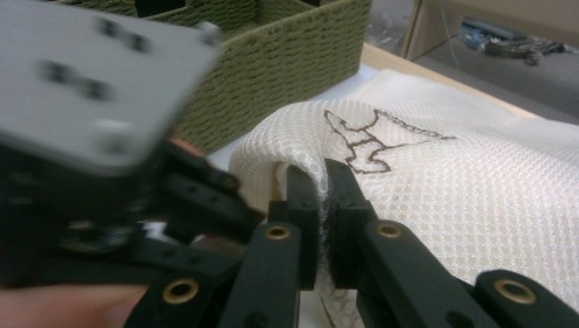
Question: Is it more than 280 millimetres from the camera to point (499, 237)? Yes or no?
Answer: No

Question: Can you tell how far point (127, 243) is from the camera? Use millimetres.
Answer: Approximately 82 millimetres

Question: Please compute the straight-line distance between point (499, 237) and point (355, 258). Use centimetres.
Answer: Approximately 9.3 centimetres

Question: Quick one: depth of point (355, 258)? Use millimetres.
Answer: Approximately 100 millimetres

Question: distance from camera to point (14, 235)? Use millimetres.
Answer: Approximately 66 millimetres

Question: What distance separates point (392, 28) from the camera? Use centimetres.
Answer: Approximately 173.8 centimetres

